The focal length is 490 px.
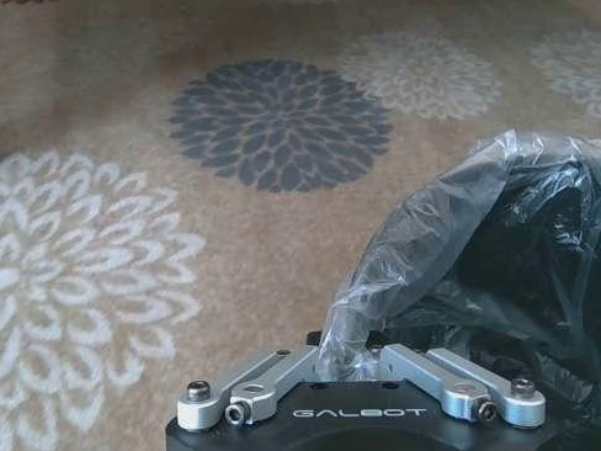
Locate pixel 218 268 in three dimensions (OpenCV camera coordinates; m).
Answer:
(-0.102, 0.053, 0.610)

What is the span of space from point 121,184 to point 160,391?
318 mm

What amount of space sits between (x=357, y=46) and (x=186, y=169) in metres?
0.52

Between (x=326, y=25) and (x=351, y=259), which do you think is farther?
(x=326, y=25)

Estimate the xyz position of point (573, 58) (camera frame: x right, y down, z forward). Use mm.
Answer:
(628, -384, 1091)

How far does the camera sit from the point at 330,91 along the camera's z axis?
2.960 ft

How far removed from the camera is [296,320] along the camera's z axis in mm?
569

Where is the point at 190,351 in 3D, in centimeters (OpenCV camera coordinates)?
(-11.9, 13.8, 53.1)

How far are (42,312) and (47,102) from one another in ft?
1.34

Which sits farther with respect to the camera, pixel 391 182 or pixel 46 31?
pixel 46 31

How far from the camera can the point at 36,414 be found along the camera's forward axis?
474 millimetres

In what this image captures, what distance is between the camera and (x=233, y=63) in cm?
93.7

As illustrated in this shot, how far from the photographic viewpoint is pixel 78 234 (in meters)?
0.62

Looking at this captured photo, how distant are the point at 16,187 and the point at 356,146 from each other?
501 millimetres

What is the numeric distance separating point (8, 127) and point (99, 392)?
47.5cm

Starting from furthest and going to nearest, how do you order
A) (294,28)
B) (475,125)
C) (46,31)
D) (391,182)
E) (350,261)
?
1. (294,28)
2. (46,31)
3. (475,125)
4. (391,182)
5. (350,261)

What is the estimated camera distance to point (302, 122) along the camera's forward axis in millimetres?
829

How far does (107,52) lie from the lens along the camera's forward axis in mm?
921

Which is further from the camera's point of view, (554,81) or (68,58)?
(554,81)

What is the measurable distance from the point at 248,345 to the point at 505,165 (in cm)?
39.8

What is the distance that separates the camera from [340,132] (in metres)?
0.82

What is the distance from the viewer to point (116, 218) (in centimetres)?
65.0

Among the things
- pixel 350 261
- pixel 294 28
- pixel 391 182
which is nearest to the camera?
pixel 350 261
